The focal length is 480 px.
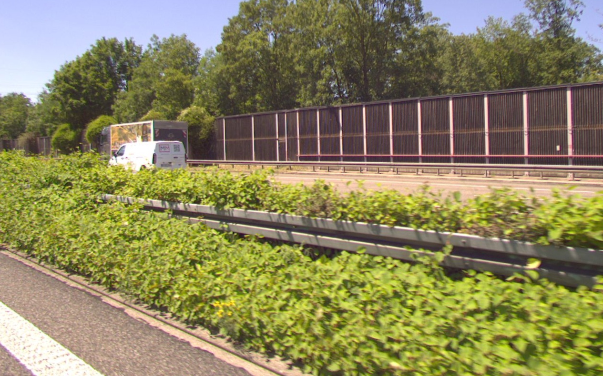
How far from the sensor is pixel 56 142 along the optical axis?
216ft

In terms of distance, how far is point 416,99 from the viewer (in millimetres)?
31750

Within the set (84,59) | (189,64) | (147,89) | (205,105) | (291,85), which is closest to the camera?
(291,85)

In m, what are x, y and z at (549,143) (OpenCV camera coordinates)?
(11.62, -2.01, 21.36)

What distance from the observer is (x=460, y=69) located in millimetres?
56623

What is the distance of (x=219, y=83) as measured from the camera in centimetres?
4390

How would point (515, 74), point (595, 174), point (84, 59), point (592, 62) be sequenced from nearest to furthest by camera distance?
point (595, 174), point (592, 62), point (84, 59), point (515, 74)

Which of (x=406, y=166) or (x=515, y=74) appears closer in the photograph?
(x=406, y=166)

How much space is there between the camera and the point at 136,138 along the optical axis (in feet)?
111

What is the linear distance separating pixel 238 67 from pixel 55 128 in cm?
4454

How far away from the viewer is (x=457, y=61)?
185ft

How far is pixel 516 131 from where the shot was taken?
22.5 metres

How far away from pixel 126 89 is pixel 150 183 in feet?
202

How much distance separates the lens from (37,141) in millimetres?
79857

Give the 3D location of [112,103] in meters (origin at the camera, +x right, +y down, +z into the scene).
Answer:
(-24.21, -10.69, 62.64)

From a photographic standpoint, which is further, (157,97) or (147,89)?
(147,89)

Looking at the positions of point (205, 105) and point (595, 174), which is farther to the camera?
point (205, 105)

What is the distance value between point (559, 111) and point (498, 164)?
3.86m

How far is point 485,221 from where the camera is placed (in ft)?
13.1

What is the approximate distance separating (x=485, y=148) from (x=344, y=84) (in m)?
17.1

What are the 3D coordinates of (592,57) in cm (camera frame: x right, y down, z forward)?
(1576, -684, 2419)

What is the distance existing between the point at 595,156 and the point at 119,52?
60.1 meters

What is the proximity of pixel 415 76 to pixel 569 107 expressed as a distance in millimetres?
15293
